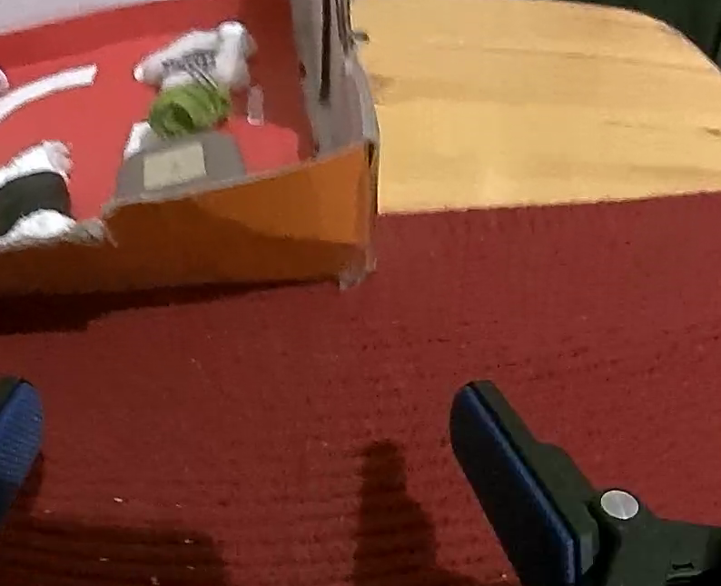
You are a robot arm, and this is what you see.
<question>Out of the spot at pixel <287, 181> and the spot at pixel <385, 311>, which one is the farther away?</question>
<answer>The spot at pixel <385, 311></answer>
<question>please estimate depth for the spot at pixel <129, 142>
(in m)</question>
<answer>Roughly 0.234 m</answer>
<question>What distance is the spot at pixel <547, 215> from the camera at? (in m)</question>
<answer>Roughly 0.213 m</answer>
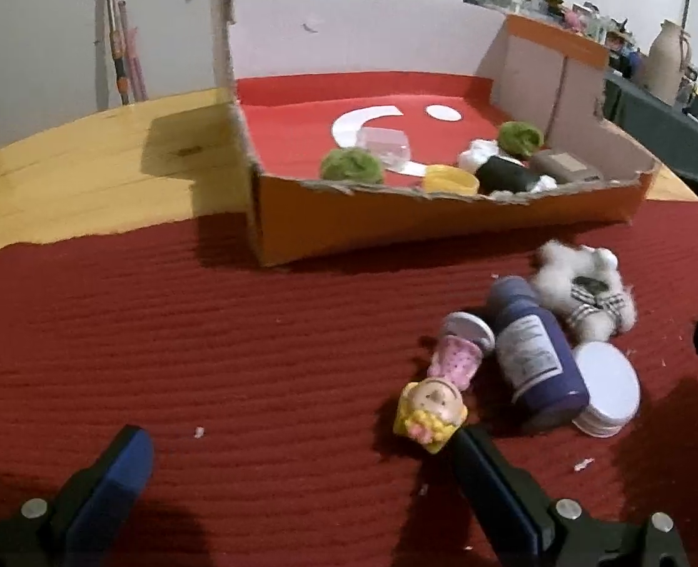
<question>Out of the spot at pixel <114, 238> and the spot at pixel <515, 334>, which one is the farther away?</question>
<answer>The spot at pixel <114, 238></answer>
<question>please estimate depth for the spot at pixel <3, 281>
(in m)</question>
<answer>Roughly 0.144 m</answer>
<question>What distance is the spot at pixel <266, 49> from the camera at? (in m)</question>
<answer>Roughly 0.262 m</answer>
